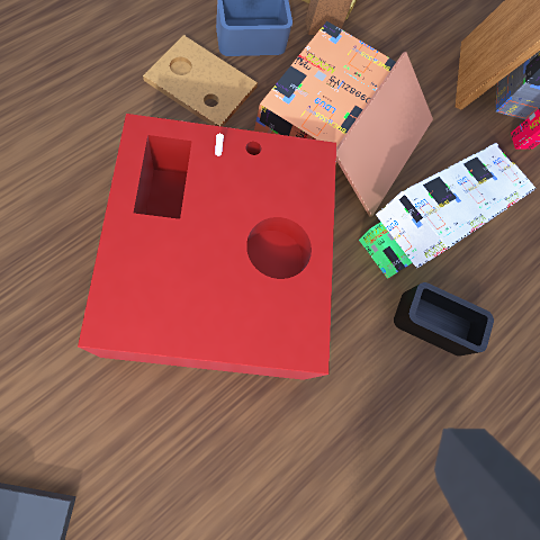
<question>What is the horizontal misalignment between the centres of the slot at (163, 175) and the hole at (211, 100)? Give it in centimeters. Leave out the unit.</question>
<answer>14</answer>
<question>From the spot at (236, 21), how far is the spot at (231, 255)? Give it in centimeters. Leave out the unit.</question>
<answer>32</answer>
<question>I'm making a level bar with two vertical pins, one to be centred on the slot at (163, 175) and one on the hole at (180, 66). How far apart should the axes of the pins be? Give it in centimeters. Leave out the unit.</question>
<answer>17</answer>
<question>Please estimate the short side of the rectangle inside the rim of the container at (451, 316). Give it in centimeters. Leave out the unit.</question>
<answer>3</answer>
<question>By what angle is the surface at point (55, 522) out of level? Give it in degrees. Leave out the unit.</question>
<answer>0</answer>
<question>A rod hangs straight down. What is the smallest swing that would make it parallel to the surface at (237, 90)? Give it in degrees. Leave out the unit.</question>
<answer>90</answer>
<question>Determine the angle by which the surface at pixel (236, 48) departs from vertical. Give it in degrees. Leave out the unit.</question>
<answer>0</answer>
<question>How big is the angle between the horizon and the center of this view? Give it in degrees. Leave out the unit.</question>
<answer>70</answer>
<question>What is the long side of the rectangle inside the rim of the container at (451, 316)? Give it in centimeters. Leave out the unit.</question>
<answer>6</answer>
